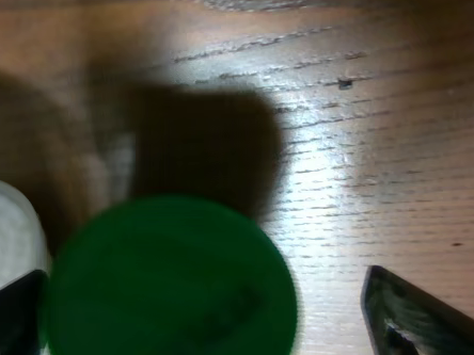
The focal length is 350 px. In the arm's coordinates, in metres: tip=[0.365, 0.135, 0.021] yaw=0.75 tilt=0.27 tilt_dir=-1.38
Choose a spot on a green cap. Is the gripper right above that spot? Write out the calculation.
Green cap: pixel (172, 294)
Going straight down, the gripper lands at: (214, 214)
Gap right in the picture ≈ -0.005 m
Gap up in the picture ≈ 0.017 m, after correcting for the viewing angle (in raw pixels, the point is below the landing spot)
Picture right, in the arm's axes = (cos(yaw), sin(yaw)) = (cos(0.75), sin(0.75)) = (0.732, 0.682)
Picture up, in the arm's axes = (-sin(yaw), cos(yaw)) = (-0.682, 0.732)
Move = gap right × picture right + gap up × picture up = -0.005 × (0.732, 0.682) + 0.017 × (-0.682, 0.732) = (-0.015, 0.009) m
New position = tip + move = (0.365, 0.135) + (-0.015, 0.009) = (0.350, 0.144) m
Distance to move = √((-0.015)² + 0.009²) = 0.017 m
Lined up (within 0.02 m)? 0.017 < 0.02, so yes
